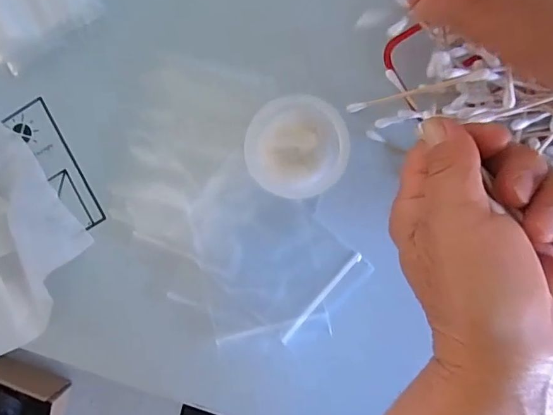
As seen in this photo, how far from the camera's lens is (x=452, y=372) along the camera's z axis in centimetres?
18.7

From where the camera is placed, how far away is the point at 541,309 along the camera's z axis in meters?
0.18

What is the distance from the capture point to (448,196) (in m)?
0.20

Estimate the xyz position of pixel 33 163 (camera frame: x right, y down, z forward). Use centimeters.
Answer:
(-15.6, -2.8, 28.0)

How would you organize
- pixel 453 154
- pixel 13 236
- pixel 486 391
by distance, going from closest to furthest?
pixel 486 391
pixel 453 154
pixel 13 236

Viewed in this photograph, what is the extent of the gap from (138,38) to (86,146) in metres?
0.07

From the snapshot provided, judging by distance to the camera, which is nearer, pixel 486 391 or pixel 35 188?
pixel 486 391

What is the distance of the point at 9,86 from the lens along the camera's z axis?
0.28 m

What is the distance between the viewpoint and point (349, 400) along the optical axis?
0.900ft

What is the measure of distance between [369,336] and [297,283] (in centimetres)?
5.1

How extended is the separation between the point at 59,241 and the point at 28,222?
0.02m

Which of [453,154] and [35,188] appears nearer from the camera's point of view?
[453,154]

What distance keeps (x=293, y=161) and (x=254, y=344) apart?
0.11m

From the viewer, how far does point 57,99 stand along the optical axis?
11.13 inches

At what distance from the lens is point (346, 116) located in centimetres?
27.7

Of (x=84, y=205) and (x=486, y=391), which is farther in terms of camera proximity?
(x=84, y=205)

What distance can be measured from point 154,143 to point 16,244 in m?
0.10

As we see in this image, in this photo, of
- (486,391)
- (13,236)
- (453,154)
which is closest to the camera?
(486,391)

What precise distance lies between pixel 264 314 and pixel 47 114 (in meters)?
0.19

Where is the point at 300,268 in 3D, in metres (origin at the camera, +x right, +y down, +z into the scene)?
(0.013, 0.036, 0.280)

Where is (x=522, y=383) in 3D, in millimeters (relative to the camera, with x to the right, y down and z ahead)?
(86, 62, 176)

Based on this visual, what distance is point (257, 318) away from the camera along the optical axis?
0.908 ft

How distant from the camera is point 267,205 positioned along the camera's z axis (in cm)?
27.8
